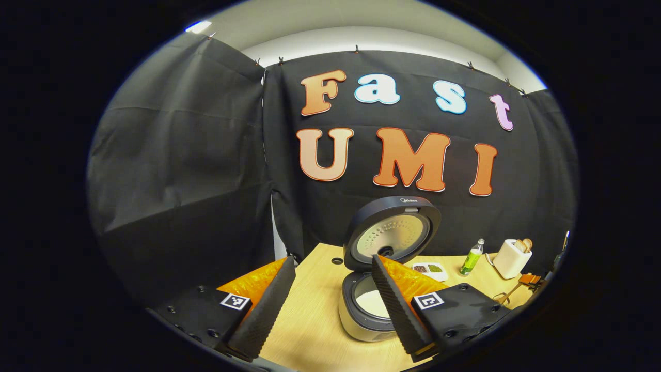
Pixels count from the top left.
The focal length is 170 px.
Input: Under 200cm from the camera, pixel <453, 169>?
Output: Yes.
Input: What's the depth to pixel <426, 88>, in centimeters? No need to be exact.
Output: 59cm.
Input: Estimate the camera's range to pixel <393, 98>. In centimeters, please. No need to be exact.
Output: 67cm.
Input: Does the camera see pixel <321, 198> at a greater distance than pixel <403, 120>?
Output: Yes.
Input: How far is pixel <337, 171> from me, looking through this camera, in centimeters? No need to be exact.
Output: 85cm.
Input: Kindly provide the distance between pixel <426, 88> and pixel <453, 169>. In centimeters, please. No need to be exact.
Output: 50cm.
